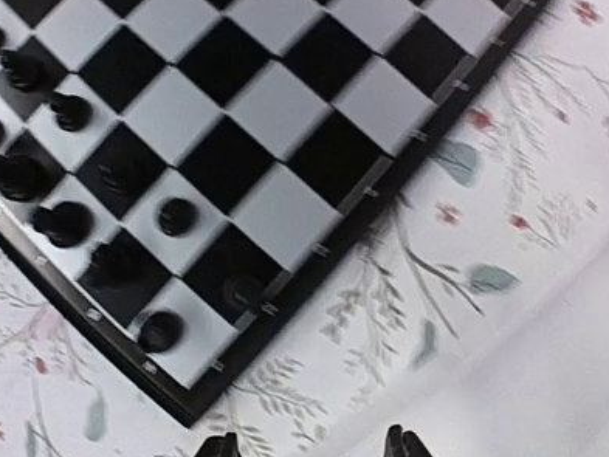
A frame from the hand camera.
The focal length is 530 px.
**What's the range from the camera to the point at (110, 141)?**
approx. 8.2 inches

**the depth at the point at (161, 271)?**
approx. 8.2 inches

**Depth reading at the point at (110, 31)?**
approx. 8.3 inches

